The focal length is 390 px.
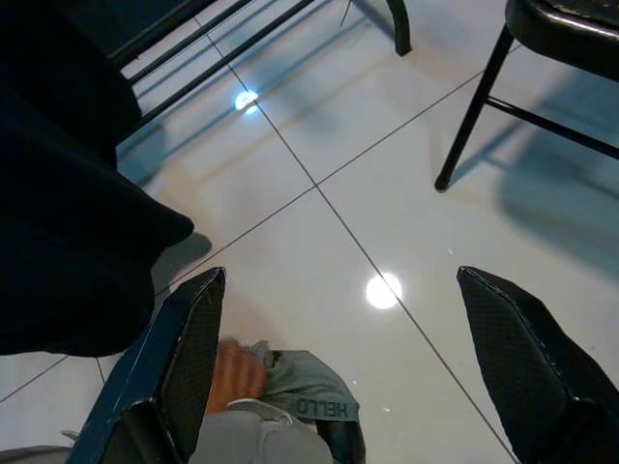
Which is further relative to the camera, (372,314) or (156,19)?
(156,19)

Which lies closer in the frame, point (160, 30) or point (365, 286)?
point (365, 286)

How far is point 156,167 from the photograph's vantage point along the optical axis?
0.93 meters

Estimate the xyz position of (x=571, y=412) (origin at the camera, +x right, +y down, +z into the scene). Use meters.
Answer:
(0.044, 0.032, 0.066)

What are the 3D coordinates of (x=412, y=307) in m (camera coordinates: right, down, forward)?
(0.178, 0.146, 0.694)

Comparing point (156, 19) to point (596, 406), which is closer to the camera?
point (596, 406)

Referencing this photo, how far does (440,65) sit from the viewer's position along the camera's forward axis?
851 millimetres

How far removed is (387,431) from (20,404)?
2.492 feet

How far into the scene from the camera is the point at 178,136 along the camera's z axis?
942 mm

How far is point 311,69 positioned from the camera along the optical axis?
0.92 meters

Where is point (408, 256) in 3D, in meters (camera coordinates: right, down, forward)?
(0.179, 0.058, 0.726)

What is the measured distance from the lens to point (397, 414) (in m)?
0.64

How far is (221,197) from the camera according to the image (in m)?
0.86

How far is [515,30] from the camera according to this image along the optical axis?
1.262ft

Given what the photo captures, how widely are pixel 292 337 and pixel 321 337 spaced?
0.06 m

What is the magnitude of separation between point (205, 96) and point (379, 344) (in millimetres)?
708

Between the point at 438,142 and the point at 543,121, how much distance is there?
0.23 m

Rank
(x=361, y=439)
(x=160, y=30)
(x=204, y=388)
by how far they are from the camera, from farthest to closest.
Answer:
(x=160, y=30) > (x=361, y=439) > (x=204, y=388)

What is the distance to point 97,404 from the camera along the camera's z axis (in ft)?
0.22

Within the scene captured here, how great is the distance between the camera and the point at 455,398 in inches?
24.78

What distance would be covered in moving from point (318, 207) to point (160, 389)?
0.74m

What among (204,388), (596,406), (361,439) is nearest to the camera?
(596,406)

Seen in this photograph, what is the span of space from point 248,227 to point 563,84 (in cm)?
69.0
